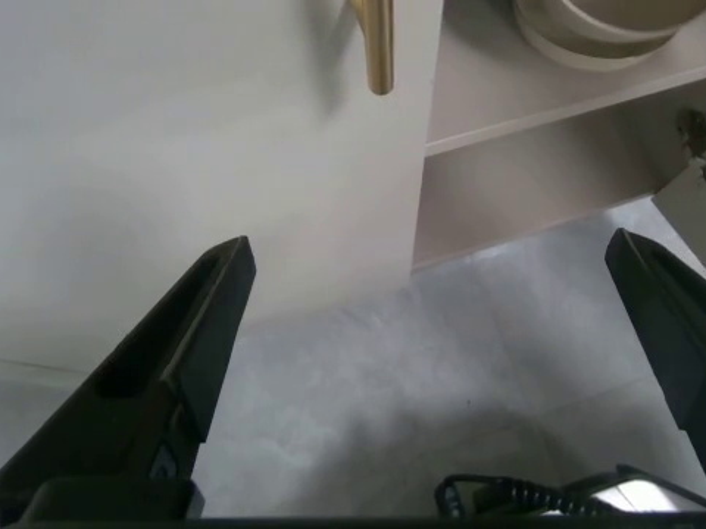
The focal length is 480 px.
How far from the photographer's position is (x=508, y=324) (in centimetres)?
69.5

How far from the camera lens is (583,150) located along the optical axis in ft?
2.06

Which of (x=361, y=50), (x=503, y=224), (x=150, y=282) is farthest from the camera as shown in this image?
(x=503, y=224)

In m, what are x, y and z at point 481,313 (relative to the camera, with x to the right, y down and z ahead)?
(0.191, 0.072, 0.701)

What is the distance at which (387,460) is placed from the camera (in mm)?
658

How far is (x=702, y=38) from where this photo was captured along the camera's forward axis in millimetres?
380

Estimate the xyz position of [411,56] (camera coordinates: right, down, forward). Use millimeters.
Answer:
(31, -109, 253)

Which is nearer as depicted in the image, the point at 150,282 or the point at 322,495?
the point at 150,282

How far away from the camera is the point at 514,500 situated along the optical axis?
418 millimetres

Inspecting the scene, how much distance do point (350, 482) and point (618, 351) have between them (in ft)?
1.40

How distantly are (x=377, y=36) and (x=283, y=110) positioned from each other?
0.07 meters

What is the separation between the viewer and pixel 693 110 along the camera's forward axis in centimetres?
51.7

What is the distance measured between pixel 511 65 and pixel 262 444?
0.57 metres

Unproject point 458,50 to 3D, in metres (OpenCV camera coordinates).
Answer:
(0.085, -0.172, 0.385)

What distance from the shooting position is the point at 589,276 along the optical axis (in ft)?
2.32

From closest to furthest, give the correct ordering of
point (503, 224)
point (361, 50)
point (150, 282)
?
point (361, 50) < point (150, 282) < point (503, 224)

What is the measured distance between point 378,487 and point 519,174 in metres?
0.46

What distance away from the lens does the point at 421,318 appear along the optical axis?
70.4cm

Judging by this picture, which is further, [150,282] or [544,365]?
[544,365]

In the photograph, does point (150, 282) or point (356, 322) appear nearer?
point (150, 282)

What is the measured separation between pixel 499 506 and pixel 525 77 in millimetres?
379

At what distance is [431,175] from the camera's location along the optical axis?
62.6 cm

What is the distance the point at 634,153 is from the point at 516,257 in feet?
0.70
